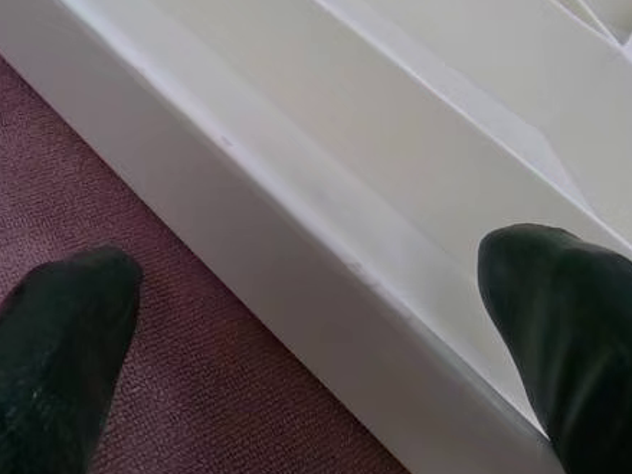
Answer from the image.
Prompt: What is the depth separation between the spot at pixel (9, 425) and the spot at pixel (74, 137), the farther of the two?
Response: 3.5 inches.

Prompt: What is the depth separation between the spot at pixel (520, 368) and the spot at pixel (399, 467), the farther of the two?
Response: 1.0 inches.

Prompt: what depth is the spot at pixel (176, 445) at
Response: 4.3 inches.

